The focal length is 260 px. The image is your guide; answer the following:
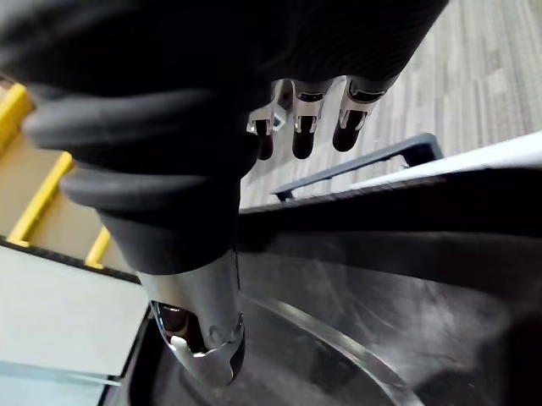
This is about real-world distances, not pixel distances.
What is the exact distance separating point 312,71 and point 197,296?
6.7 centimetres

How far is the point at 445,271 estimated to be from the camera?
0.140 metres

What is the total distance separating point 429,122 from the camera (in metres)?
0.792

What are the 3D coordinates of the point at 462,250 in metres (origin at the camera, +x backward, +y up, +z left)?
(-0.135, -0.021, -0.104)

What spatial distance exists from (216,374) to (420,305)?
0.410 feet

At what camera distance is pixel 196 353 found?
82mm

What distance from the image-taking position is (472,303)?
129 millimetres

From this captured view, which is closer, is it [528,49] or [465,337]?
[465,337]

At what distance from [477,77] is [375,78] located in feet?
3.069

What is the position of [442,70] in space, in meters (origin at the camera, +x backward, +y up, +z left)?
(-0.830, 0.455, -0.576)

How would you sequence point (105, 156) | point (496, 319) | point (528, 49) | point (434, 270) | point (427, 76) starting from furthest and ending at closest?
point (427, 76) → point (528, 49) → point (434, 270) → point (496, 319) → point (105, 156)

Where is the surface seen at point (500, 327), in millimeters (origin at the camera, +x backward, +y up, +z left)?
(-120, -56, -112)

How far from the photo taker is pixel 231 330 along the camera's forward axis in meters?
0.085

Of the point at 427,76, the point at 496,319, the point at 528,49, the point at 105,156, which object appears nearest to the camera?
the point at 105,156

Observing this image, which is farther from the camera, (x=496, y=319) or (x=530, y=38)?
(x=530, y=38)

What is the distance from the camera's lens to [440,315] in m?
0.143

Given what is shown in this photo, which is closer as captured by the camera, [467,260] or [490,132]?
[467,260]

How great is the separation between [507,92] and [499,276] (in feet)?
2.624

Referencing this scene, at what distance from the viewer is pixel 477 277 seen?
5.04 inches

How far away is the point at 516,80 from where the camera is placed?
2.089 feet

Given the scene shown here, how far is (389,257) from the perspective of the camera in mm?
167

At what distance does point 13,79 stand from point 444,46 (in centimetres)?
117.1

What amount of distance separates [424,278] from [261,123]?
0.460 feet
